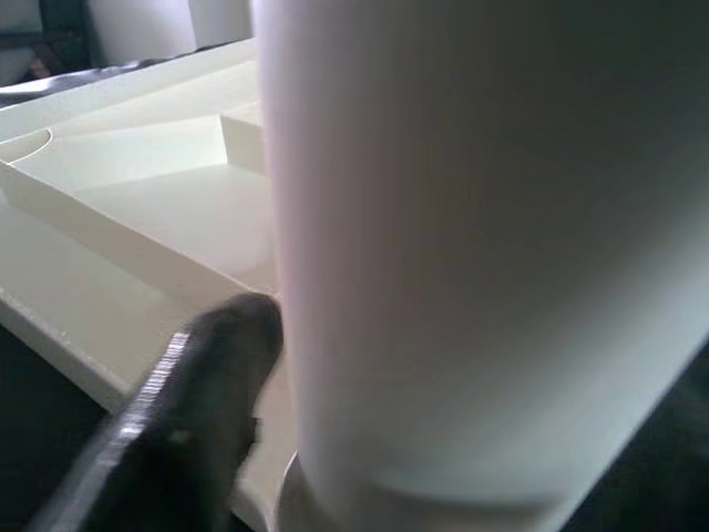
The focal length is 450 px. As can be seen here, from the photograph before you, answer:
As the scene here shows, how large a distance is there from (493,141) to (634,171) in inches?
0.61

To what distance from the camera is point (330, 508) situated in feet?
0.244

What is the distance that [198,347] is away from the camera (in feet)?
0.227

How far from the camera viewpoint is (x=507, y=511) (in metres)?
0.065

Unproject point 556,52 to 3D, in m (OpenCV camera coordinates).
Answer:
(0.018, -0.019, 0.040)

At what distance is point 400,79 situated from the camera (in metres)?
0.047

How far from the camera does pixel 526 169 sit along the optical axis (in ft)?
0.154

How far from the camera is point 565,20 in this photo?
0.039 meters

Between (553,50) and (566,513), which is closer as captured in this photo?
(553,50)

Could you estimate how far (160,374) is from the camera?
6.7cm

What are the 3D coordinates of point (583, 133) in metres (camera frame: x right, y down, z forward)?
(0.023, -0.013, 0.044)

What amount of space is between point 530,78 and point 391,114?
1.5 cm

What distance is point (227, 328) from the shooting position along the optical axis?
7.3 cm

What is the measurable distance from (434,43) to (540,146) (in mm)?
15

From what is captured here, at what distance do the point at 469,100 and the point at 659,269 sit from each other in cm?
3.3

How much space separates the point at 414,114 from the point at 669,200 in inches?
1.18

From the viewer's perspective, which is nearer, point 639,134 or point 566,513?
point 639,134

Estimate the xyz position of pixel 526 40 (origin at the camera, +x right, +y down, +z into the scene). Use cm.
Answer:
(1.6, -2.0, 4.0)

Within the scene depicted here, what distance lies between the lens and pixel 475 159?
48 mm

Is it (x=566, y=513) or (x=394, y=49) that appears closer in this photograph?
(x=394, y=49)
